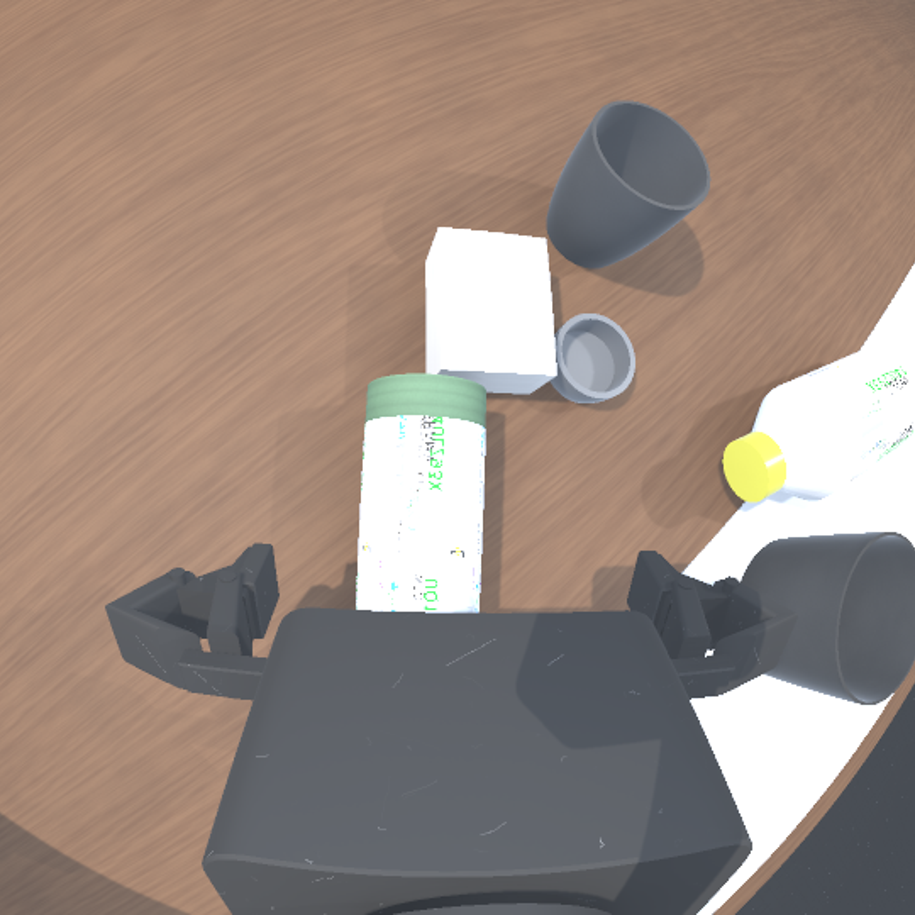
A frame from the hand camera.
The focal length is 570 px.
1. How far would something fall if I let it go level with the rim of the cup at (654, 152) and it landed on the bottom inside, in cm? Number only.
6
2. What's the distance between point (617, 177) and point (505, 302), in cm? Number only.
7
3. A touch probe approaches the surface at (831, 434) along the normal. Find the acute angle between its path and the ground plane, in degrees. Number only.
58
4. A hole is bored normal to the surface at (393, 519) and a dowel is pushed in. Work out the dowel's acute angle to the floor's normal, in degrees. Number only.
33
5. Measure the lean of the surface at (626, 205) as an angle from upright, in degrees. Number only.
1
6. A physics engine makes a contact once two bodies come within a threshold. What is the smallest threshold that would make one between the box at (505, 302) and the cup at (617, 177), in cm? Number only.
2
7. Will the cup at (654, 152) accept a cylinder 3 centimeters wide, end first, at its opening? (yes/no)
yes
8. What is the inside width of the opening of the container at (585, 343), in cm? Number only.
3
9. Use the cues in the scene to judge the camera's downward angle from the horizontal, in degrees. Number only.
76
